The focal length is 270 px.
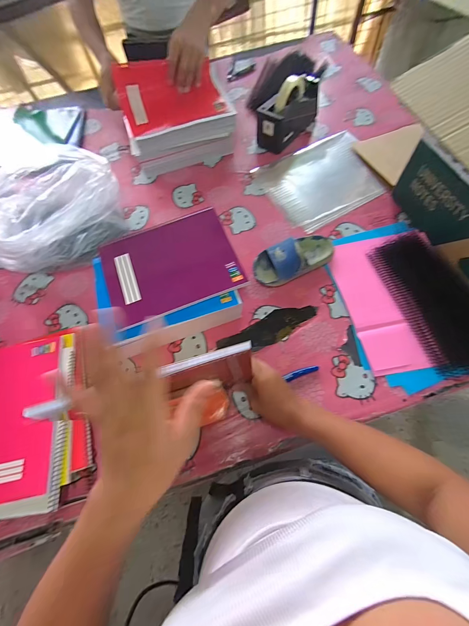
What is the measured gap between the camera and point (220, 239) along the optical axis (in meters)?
0.54

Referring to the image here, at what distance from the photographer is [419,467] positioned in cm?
31.6

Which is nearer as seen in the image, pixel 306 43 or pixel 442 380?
pixel 442 380

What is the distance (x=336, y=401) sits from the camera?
0.47 m

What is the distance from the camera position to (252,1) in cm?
139.2

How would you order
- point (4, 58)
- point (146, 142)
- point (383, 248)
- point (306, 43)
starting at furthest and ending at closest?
1. point (4, 58)
2. point (306, 43)
3. point (146, 142)
4. point (383, 248)

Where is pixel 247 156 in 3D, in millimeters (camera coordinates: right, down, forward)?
(37, -436, 755)

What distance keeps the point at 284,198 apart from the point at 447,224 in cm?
34.2

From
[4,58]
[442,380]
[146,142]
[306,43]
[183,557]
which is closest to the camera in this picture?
[183,557]

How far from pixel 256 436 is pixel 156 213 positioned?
56.4cm

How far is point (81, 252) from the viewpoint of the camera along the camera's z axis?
1.954ft

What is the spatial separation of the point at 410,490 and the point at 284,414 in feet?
0.55

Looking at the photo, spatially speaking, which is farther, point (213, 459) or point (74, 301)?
point (74, 301)

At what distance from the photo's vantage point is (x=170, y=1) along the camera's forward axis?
33.42 inches

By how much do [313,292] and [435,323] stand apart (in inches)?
10.95

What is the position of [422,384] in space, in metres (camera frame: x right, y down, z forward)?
(0.324, 0.123, 0.466)

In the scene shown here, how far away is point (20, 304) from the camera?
1.927 ft

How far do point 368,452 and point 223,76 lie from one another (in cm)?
118.5

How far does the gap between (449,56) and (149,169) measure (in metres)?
0.63

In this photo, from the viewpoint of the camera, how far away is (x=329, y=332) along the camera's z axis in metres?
0.52

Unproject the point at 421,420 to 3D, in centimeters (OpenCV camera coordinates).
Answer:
(85.3, 48.9, 124.1)

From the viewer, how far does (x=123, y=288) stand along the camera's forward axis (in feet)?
1.66

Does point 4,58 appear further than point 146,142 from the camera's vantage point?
Yes
